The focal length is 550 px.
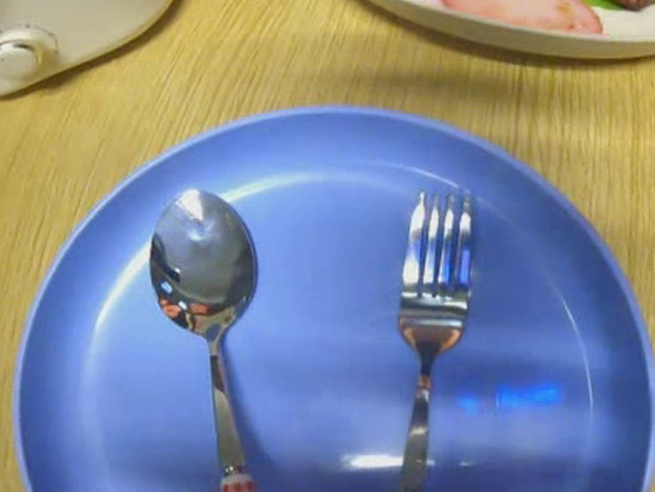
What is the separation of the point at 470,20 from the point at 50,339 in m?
0.19

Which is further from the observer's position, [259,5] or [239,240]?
[259,5]

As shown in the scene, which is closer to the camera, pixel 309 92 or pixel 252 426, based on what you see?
pixel 252 426

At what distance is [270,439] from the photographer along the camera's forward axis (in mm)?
164

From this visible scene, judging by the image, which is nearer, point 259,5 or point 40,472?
point 40,472

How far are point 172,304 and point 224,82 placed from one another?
0.12 metres

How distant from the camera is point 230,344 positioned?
0.578 feet

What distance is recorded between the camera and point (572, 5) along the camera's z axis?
0.20 metres

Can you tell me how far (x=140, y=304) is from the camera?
0.18 m

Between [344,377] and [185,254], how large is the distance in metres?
0.07

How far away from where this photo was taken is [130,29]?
23.0 centimetres

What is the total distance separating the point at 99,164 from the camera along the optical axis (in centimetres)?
22.5

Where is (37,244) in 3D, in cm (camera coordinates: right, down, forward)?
(-12.7, -0.9, 21.8)

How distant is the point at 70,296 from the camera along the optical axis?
0.17 meters

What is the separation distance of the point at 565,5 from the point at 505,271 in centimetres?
14.7

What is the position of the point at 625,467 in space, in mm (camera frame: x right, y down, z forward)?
(84, 67, 124)

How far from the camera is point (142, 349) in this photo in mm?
179
